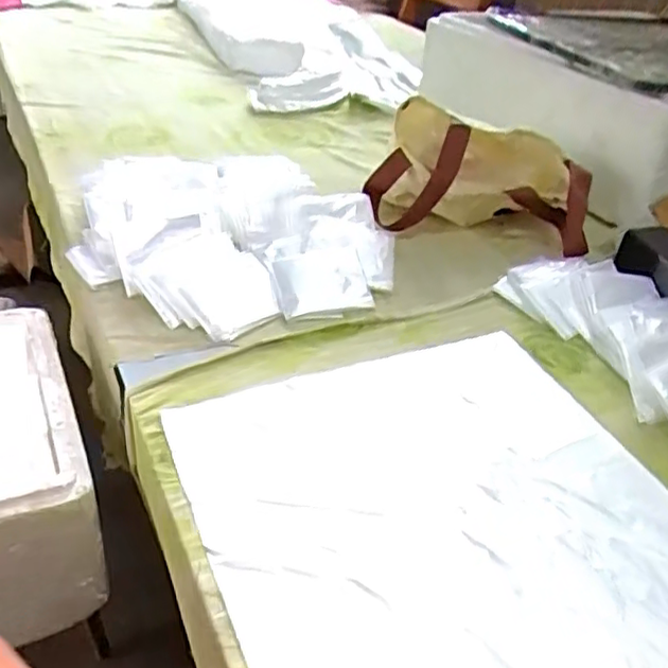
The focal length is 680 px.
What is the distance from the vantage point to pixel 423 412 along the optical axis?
0.51 metres

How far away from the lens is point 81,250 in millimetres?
667

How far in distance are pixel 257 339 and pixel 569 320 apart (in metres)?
0.28

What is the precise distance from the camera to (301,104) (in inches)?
42.61

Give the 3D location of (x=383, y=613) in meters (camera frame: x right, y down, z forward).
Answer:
(0.027, 0.156, 0.381)

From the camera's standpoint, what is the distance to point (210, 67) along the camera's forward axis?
126.8 centimetres

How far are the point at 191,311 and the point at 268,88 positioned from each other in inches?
24.79

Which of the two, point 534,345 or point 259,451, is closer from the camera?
point 259,451

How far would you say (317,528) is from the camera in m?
0.43

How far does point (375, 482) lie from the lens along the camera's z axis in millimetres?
455

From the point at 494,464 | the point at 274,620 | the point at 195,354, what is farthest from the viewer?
the point at 195,354

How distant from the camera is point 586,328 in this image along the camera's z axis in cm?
61.3

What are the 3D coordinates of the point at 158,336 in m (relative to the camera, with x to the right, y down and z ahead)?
(-0.148, 0.002, 0.575)

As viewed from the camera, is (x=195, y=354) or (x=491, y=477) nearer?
(x=491, y=477)

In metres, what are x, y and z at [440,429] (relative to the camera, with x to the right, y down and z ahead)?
(0.078, 0.070, 0.500)

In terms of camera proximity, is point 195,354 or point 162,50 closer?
point 195,354

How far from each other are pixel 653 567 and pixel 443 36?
0.81m

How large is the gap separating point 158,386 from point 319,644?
0.24 m

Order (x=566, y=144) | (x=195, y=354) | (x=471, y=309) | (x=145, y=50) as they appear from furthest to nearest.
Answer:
(x=145, y=50) > (x=566, y=144) > (x=471, y=309) > (x=195, y=354)

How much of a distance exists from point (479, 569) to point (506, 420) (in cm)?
14.1

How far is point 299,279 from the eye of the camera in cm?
62.5

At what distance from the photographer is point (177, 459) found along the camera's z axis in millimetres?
473

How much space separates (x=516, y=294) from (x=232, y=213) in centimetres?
28.9
